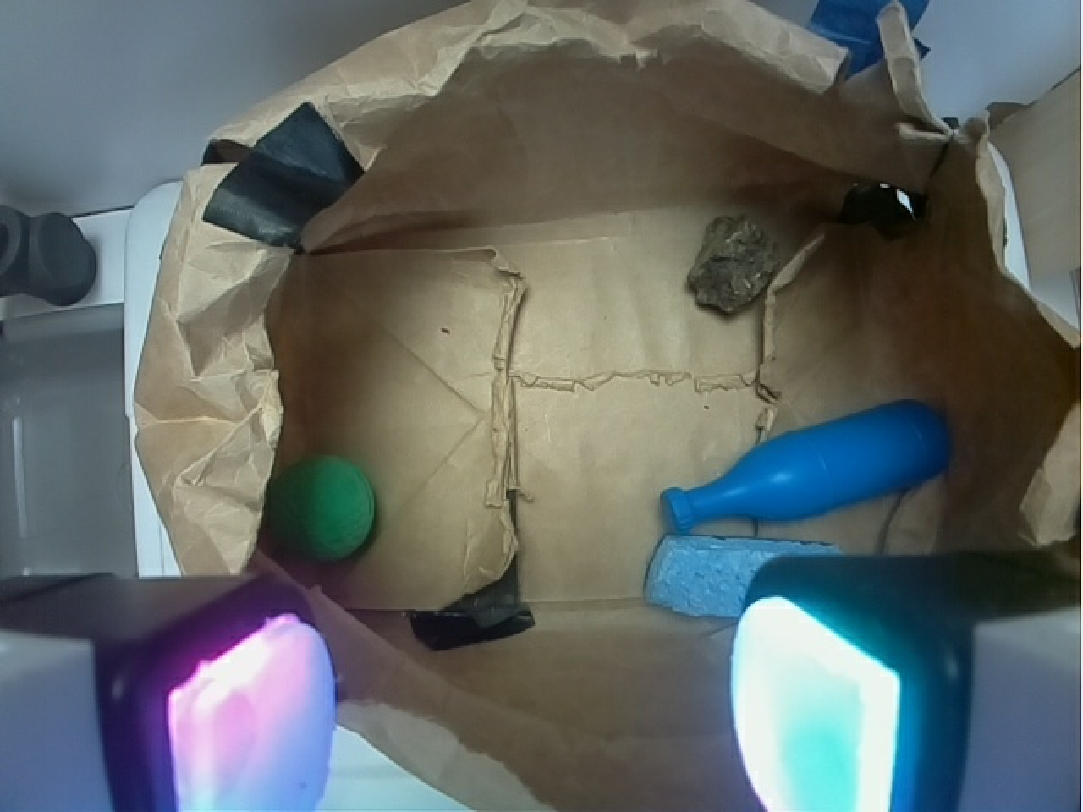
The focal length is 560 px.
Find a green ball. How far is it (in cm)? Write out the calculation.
Location: (324, 506)
Edges: (316, 562), (325, 456)
Apparent size = sqrt((325 - 316)^2 + (562 - 456)^2) = 106 px
Real size: about 4.0 cm
Depth = focal length * real size / apparent size = 560 * 4.0 / 106 = 21.1 cm
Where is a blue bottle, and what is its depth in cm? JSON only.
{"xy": [813, 466], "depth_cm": 20.1}
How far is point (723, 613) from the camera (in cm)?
20.5
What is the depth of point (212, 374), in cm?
13.6
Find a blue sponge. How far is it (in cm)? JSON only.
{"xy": [720, 570], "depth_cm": 20.5}
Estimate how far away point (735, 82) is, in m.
0.161
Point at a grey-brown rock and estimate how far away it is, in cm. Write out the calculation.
Location: (736, 261)
Edges: (717, 311), (752, 222)
Apparent size = sqrt((752 - 717)^2 + (311 - 222)^2) = 96 px
Real size: about 3.6 cm
Depth = focal length * real size / apparent size = 560 * 3.6 / 96 = 21.0 cm
